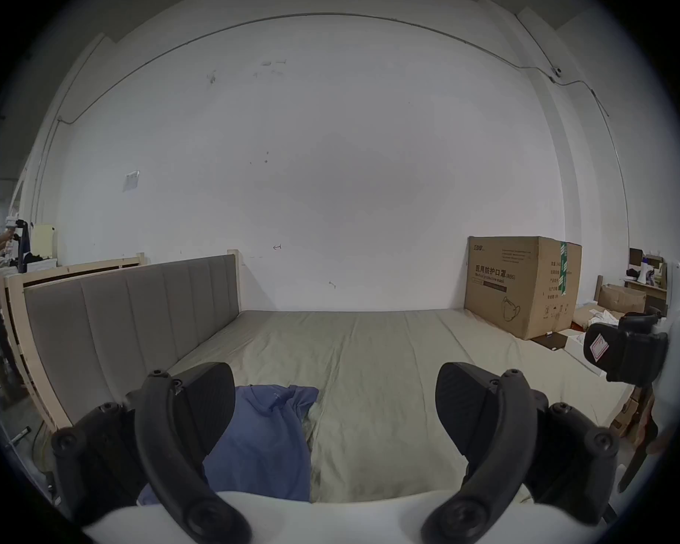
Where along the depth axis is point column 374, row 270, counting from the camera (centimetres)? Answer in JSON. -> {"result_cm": 126.9}
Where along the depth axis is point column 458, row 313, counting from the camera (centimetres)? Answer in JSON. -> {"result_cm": 120.7}
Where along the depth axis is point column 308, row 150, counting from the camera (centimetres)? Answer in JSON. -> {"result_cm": 115.5}
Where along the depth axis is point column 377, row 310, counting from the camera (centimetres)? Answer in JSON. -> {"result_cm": 130.0}
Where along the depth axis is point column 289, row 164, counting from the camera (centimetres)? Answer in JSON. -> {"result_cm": 116.5}
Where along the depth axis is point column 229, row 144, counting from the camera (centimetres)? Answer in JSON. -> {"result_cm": 112.8}
